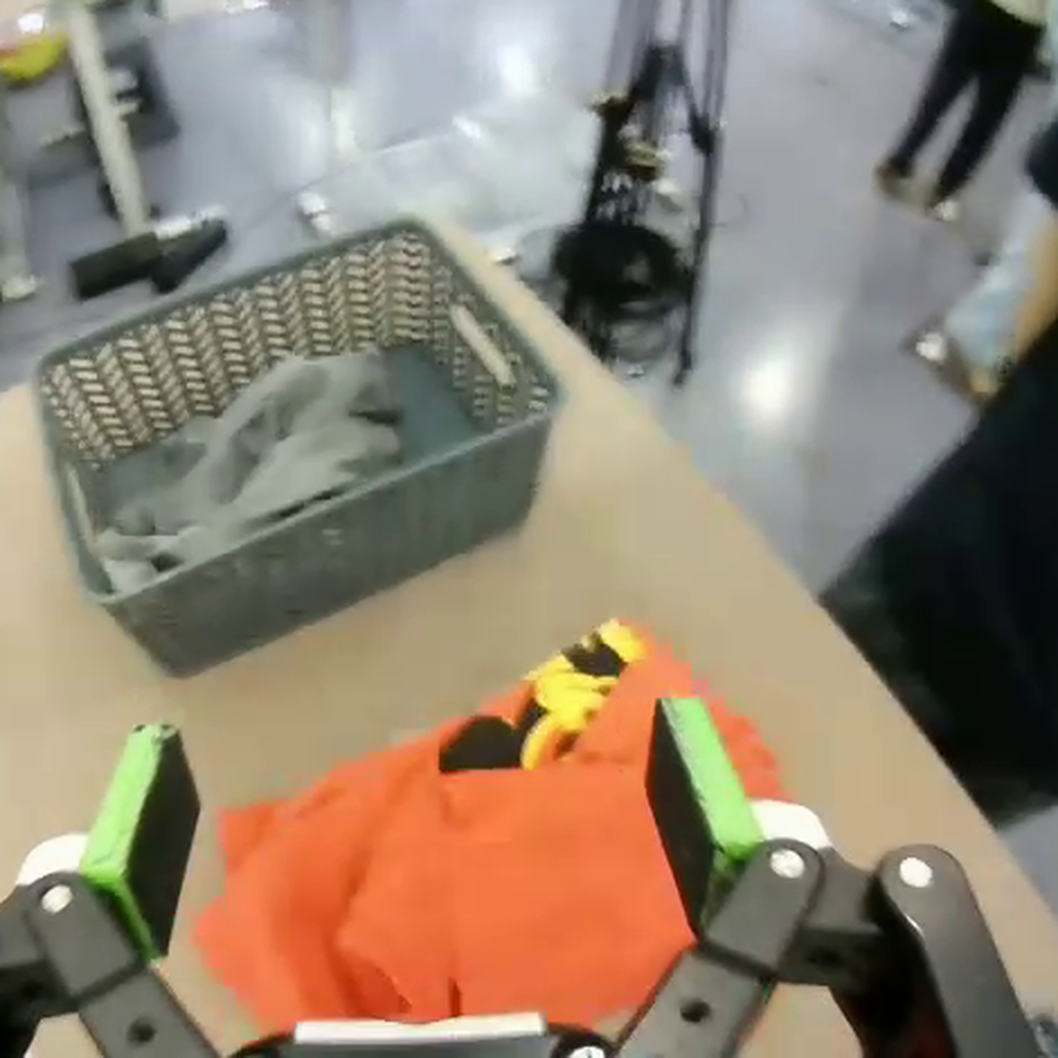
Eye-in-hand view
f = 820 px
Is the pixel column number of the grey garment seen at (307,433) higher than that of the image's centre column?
no

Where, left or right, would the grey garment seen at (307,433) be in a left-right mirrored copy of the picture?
right

